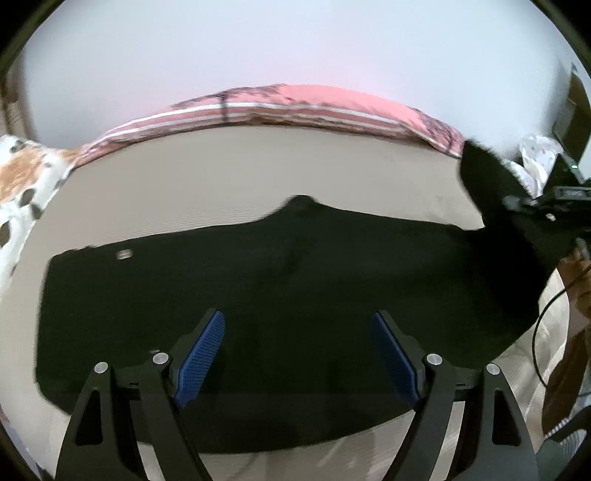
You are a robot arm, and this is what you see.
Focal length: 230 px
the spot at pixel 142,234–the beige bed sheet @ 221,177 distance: 133 mm.
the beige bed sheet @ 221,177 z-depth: 293 mm.
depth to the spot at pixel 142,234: 219 mm.
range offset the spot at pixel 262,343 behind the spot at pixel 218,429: 49 mm.
